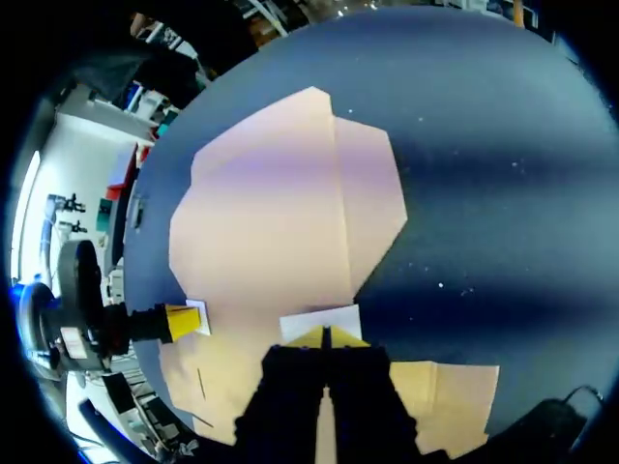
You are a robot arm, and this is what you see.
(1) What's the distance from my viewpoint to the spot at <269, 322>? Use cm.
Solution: 13.9cm
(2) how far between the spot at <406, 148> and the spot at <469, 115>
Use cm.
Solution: 6.2cm
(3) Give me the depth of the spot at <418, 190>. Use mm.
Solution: 107mm
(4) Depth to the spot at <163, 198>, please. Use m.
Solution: 0.258m
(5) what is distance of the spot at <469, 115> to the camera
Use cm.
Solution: 9.3cm
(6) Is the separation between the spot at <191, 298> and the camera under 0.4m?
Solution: Yes
